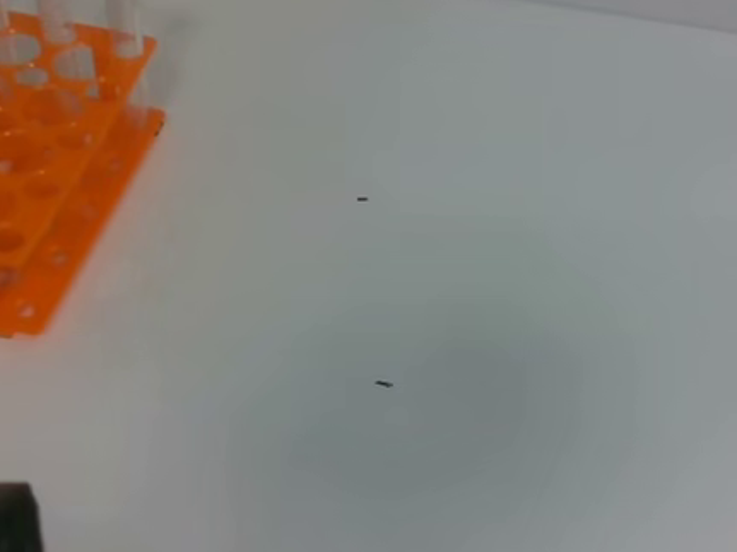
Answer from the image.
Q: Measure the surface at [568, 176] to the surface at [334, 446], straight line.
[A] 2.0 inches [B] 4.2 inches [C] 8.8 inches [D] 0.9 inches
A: C
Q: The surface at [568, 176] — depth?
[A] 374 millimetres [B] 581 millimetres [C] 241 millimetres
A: B
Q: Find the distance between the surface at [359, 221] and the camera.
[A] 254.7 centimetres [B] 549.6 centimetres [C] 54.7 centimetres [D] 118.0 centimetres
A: C
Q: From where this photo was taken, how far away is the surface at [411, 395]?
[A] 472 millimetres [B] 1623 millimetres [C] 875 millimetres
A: A
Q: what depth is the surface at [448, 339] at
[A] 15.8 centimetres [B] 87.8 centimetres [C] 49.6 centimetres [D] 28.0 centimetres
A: C
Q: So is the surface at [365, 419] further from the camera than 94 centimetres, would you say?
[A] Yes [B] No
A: B
